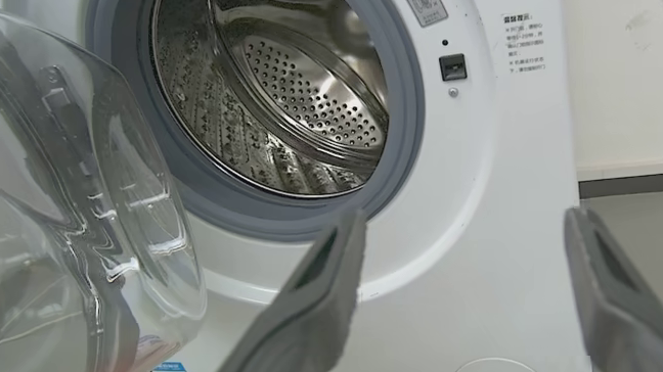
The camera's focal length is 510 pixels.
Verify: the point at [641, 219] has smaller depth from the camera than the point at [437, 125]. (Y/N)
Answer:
N
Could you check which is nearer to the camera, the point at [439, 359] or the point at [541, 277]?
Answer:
the point at [541, 277]
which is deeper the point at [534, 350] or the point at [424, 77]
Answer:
the point at [534, 350]
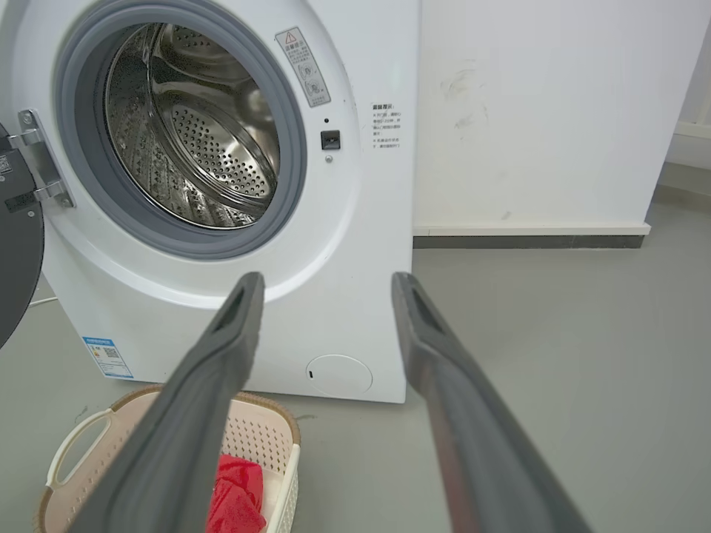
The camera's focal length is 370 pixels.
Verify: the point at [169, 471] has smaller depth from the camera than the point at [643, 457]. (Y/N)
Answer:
Y
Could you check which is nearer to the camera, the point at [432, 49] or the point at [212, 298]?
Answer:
the point at [212, 298]
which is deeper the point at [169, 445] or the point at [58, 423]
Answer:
the point at [58, 423]
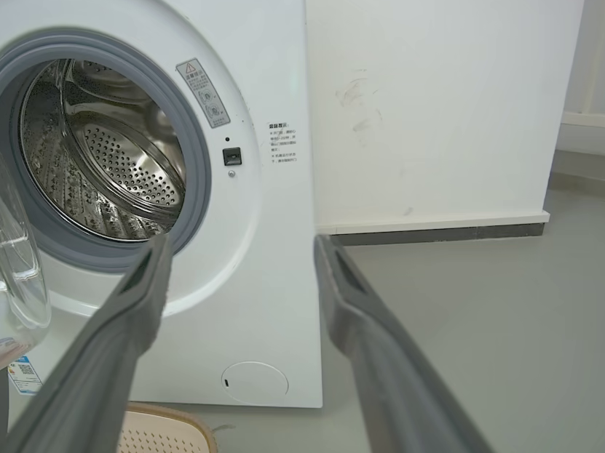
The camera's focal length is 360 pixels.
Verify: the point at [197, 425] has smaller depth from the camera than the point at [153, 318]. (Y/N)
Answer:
N
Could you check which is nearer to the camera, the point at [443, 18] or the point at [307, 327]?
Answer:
the point at [307, 327]
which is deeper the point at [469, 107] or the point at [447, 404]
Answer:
the point at [469, 107]
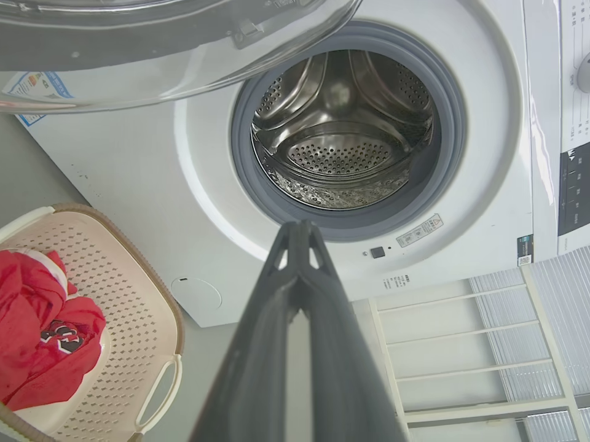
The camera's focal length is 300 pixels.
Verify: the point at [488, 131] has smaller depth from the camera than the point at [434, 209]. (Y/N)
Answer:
Y
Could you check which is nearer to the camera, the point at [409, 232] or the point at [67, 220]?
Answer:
the point at [67, 220]
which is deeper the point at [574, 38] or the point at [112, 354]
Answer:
the point at [112, 354]
